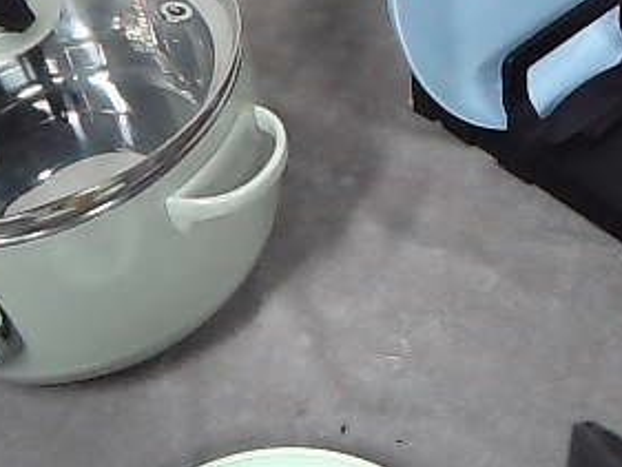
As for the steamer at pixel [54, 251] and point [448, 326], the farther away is point [448, 326].
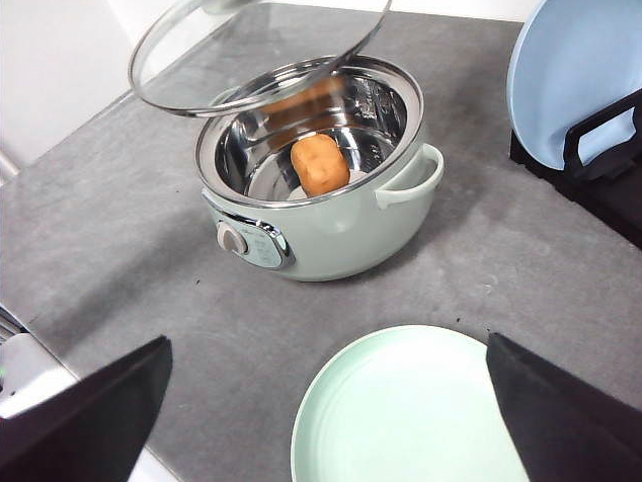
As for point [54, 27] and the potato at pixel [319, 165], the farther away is point [54, 27].
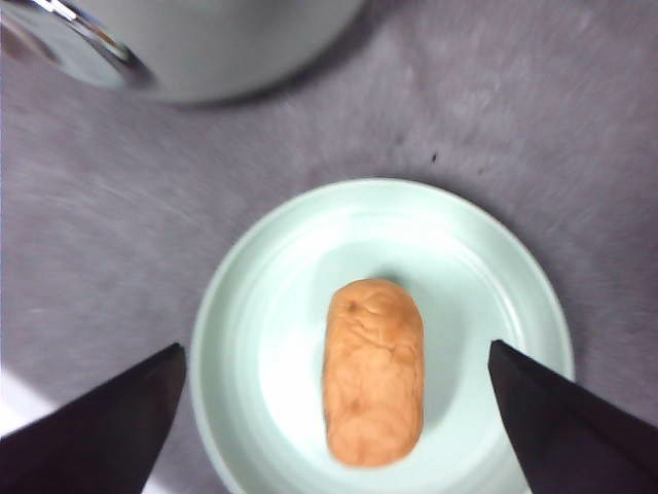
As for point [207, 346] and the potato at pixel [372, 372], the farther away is point [207, 346].
